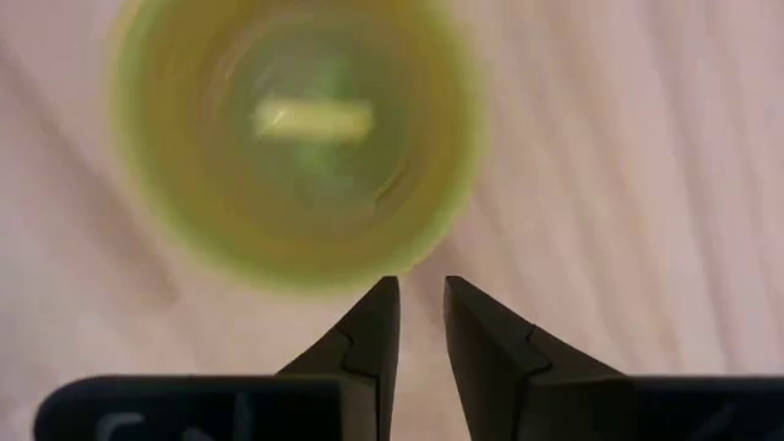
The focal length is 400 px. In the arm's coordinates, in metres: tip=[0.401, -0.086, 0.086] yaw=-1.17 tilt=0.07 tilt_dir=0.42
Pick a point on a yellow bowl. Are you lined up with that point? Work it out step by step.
Yellow bowl: at (414, 183)
Where the gripper would land: (411, 209)
Offset right in the image ≈ 0.002 m
Offset up in the image ≈ 0.012 m
Image right, in the arm's axes = (cos(yaw), sin(yaw)) = (cos(-1.17), sin(-1.17)) = (0.390, -0.921)
Image up, in the arm's axes = (-sin(yaw), cos(yaw)) = (0.921, 0.390)
Move = offset right * image right + offset up * image up = 0.002 * (0.390, -0.921) + 0.012 * (0.921, 0.390) = (0.012, 0.003) m
Goal = tip + move = (0.401, -0.086) + (0.012, 0.003) = (0.413, -0.083) m
Length of the move = sqrt(0.012^2 + 0.003^2) = 0.012 m
Lined up (within 0.02 m)? 0.012 < 0.02, so yes
